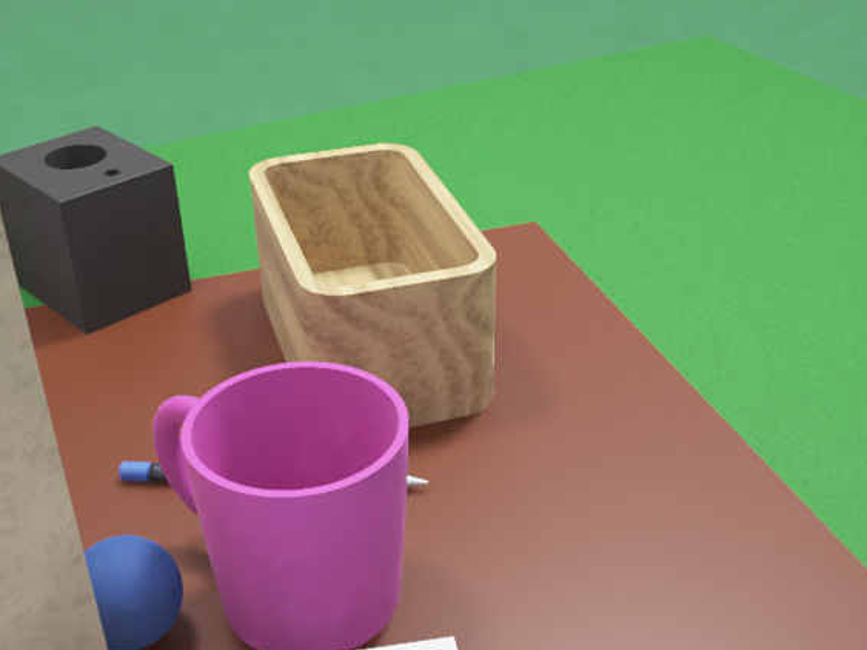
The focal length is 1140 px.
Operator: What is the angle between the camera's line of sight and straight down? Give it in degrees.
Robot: 59
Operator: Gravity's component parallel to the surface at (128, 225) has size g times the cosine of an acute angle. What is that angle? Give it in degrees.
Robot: 0
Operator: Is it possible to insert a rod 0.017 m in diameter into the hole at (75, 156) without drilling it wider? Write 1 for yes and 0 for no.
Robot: 1
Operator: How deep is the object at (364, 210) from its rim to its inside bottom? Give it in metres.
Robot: 0.066
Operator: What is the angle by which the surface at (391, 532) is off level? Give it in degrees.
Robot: 86
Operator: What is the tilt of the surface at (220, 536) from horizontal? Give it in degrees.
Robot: 86
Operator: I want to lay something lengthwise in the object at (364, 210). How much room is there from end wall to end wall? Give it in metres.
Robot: 0.132
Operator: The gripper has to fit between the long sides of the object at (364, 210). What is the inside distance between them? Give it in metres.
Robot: 0.072
